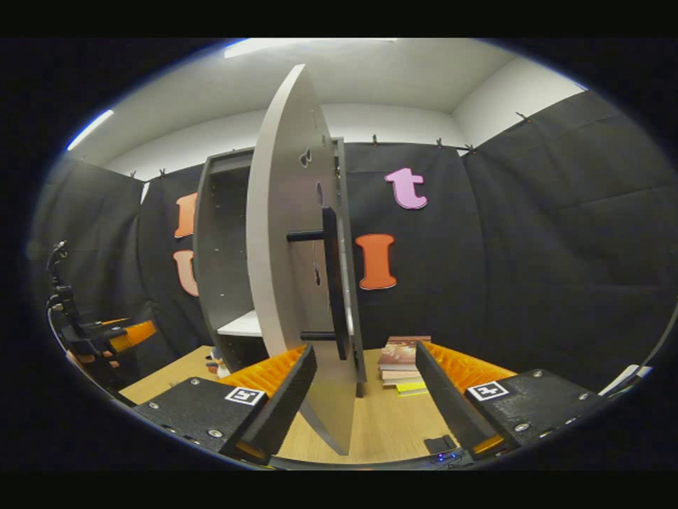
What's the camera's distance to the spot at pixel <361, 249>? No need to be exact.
I'd say 104 cm.

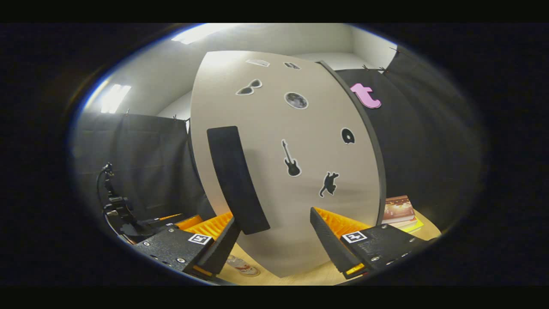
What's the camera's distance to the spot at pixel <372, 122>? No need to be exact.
I'd say 73 cm.

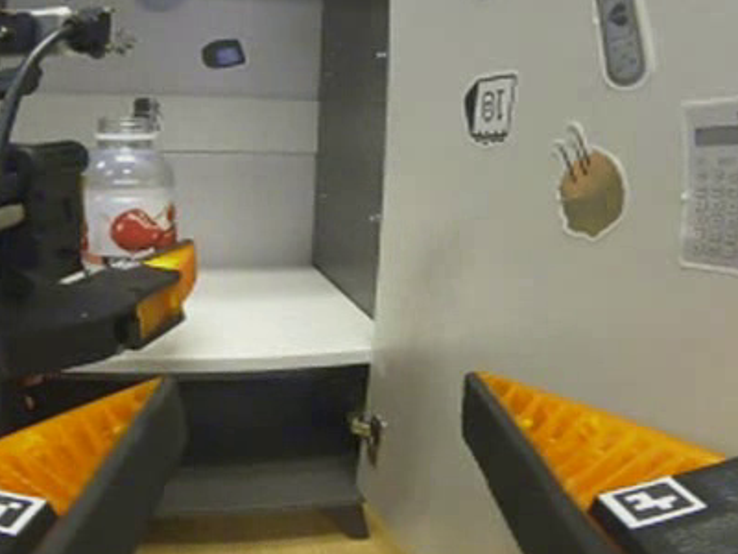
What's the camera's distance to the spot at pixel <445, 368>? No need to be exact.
I'd say 33 cm.

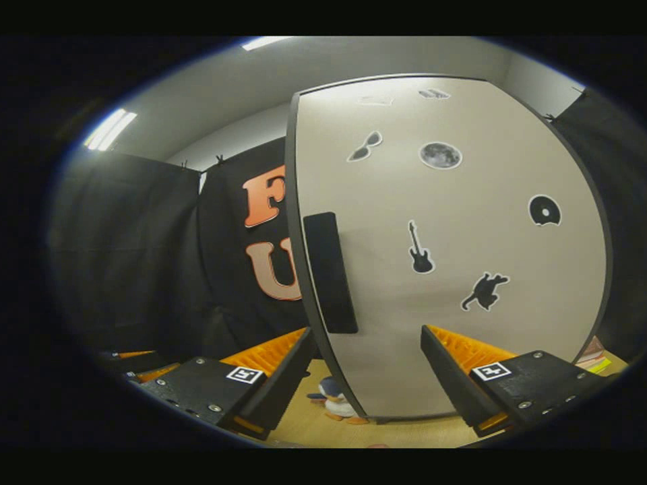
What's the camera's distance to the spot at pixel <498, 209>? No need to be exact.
I'd say 15 cm.

